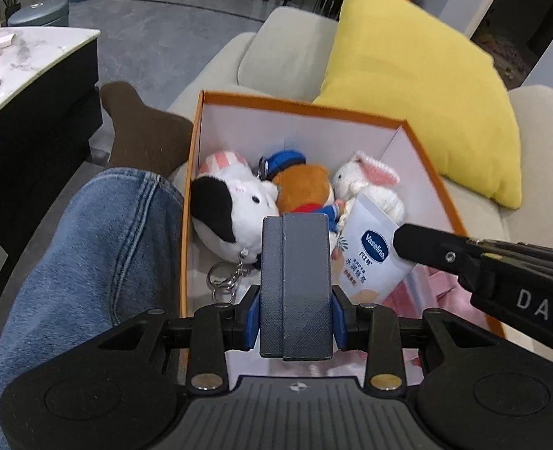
- Is the camera closer to the point at [166, 329] than to the point at [378, 173]? Answer yes or no.
= yes
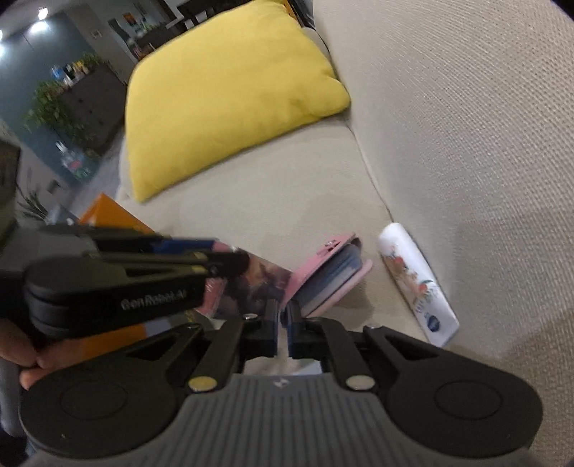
- Is the camera closer to the point at [293, 245] than to the point at [410, 70]? Answer yes or no.
= no
